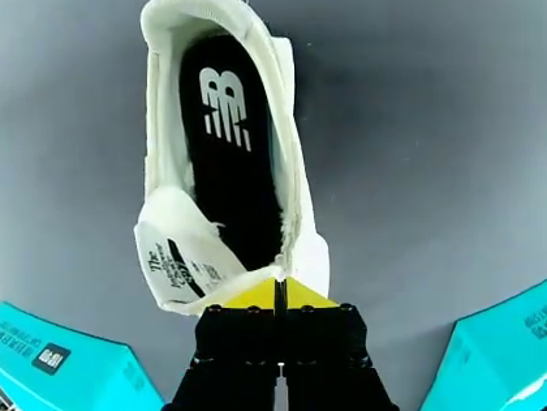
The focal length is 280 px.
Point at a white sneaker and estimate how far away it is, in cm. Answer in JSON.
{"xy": [227, 225], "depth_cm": 19.3}
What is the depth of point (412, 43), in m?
0.201
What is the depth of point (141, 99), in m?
0.214
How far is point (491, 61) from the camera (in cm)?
20.0
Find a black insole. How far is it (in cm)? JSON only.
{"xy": [224, 107], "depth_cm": 17.7}
